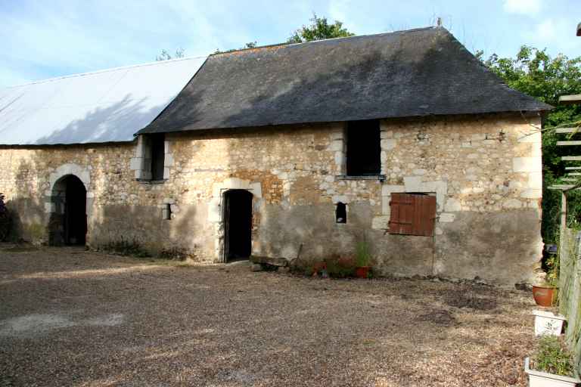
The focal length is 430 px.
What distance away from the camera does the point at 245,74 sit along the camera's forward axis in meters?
11.0

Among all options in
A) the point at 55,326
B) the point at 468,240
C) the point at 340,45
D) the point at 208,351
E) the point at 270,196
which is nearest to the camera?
the point at 208,351

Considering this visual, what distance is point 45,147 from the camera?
1136 centimetres

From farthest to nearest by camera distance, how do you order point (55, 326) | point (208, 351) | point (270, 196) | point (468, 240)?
point (270, 196), point (468, 240), point (55, 326), point (208, 351)

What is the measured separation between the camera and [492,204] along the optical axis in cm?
718

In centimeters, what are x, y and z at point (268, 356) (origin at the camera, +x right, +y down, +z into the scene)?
(-19, 144, 377)

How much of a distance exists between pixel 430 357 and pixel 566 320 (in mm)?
1641

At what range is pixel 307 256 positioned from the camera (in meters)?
8.33

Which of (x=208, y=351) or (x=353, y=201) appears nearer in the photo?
(x=208, y=351)

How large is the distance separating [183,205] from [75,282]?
10.3 ft

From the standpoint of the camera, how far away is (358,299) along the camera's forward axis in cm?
619

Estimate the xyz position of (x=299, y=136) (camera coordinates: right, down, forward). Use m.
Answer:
(0.19, -1.15, 8.59)

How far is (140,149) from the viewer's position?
1012 centimetres

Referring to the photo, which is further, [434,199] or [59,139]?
[59,139]

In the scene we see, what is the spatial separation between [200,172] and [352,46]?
4.74 m

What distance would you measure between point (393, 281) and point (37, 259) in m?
7.45

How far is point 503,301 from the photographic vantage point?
20.3ft

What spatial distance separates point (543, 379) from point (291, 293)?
4064 mm

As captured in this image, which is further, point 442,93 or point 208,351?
point 442,93

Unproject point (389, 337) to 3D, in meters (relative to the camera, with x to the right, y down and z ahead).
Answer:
(1.01, 1.48, 4.38)

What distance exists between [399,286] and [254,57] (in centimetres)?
744

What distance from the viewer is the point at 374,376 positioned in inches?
132

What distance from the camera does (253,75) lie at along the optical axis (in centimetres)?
1076
